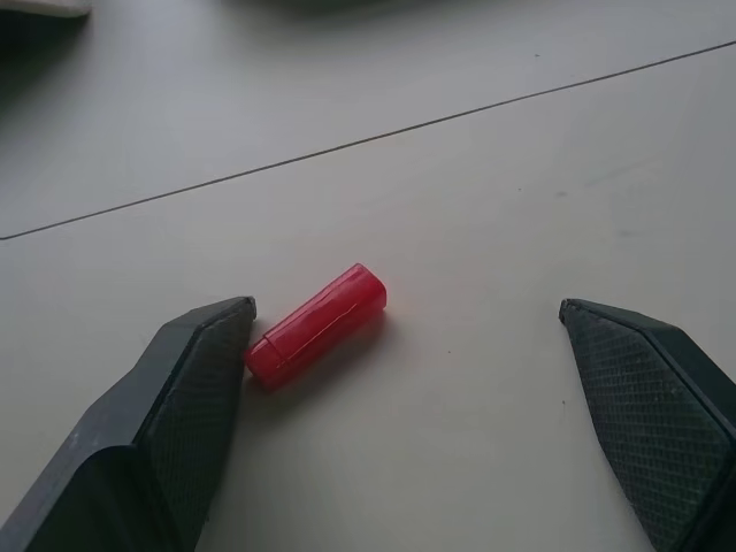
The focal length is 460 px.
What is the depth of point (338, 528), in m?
0.082
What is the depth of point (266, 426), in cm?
9.3
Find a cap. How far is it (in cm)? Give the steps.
Location: (317, 324)
Opposite edges: (255, 377), (380, 281)
Apparent size = sqrt((380 - 255)^2 + (377 - 281)^2) = 158 px
True size ≈ 3.3 cm
Depth = focal length * true size / apparent size = 460 * 3.3 / 158 = 9.6 cm
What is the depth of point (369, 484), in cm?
8.6
